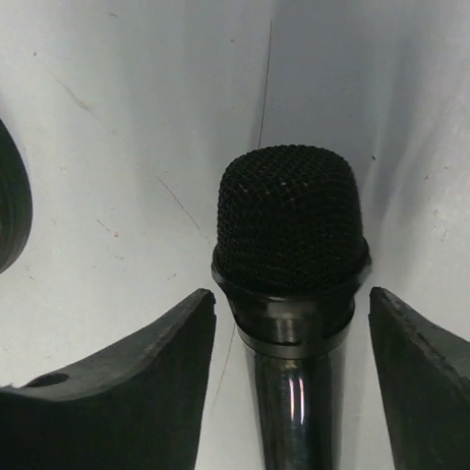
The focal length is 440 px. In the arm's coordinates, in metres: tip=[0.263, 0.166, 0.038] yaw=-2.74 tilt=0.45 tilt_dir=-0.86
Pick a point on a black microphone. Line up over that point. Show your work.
Black microphone: at (291, 256)
Spot straight below the gripper: (292, 296)
Error right in the picture ≈ 0.003 m
Error up in the picture ≈ 0.022 m
Picture right, in the arm's axes = (cos(yaw), sin(yaw)) = (cos(-2.74), sin(-2.74)) = (-0.920, -0.391)
Picture up, in the arm's axes = (-sin(yaw), cos(yaw)) = (0.391, -0.920)
Move = error right · picture right + error up · picture up = 0.003 · (-0.920, -0.391) + 0.022 · (0.391, -0.920) = (0.006, -0.021) m
Goal = tip + move = (0.263, 0.166) + (0.006, -0.021) = (0.269, 0.145) m
Length of the move = √(0.006² + (-0.021)²) = 0.022 m
Lined up before the move (within 0.02 m)? 0.022 ≥ 0.02, so no
